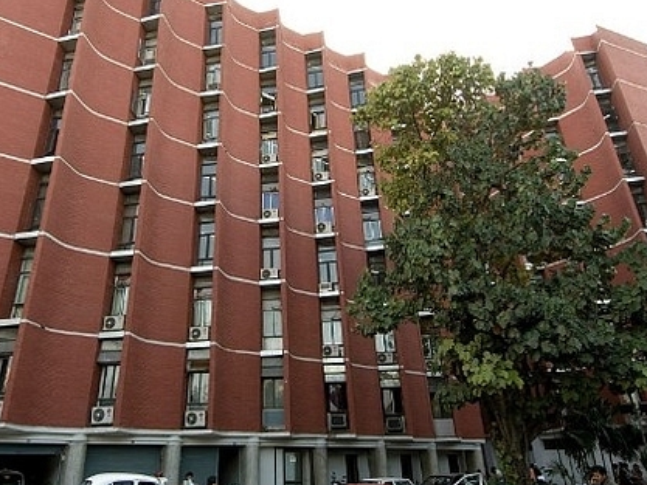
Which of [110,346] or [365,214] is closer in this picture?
[110,346]

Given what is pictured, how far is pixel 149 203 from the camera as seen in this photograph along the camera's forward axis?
22192mm

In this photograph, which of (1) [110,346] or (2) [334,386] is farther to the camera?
(2) [334,386]

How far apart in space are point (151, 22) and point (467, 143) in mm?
17824

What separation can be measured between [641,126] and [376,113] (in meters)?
19.3

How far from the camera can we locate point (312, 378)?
24042 millimetres

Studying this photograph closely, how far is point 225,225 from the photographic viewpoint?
80.1ft

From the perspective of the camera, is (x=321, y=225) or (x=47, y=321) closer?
(x=47, y=321)

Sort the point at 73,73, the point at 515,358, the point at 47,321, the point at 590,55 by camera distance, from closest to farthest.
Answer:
1. the point at 515,358
2. the point at 47,321
3. the point at 73,73
4. the point at 590,55

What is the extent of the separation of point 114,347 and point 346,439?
36.4 ft

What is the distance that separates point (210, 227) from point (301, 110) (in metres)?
10.3

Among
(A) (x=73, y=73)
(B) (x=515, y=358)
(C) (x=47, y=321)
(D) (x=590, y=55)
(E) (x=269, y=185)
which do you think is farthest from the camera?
(D) (x=590, y=55)

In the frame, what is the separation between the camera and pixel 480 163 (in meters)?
17.6

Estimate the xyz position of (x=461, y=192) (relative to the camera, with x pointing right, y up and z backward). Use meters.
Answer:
(4.72, 1.71, -18.88)

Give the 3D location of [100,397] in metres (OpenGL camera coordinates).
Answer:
(-8.49, -5.91, -18.99)

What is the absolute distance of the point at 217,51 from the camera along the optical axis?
28278 mm

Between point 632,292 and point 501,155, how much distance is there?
6.13 metres

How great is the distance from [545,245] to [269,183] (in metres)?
15.4

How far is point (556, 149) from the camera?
57.2 feet

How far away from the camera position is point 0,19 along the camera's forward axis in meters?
21.2

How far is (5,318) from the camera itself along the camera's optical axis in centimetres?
1779

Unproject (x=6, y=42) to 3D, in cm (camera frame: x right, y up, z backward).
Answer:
(-1345, 853, -2110)

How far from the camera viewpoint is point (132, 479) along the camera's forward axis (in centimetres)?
1298
